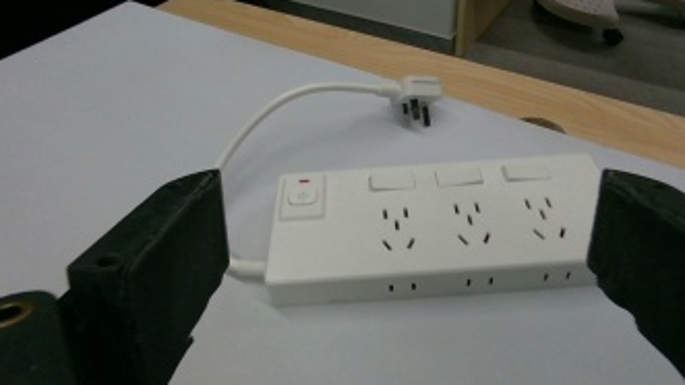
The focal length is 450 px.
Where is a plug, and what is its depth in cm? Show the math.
Pixel: (419, 94)
Edge pixels: (406, 119), (423, 76)
Size in pixels = √((423 - 406)² + (119 - 76)²) = 46 px
Physical size ≈ 3.7 cm
Depth = focal length · physical size / size in pixels = 450 · 3.7 / 46 = 36.2 cm
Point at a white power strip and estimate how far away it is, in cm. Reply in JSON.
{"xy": [419, 230], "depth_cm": 26.6}
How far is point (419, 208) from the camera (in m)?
0.279
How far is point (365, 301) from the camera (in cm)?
26.0
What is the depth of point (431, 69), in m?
0.479
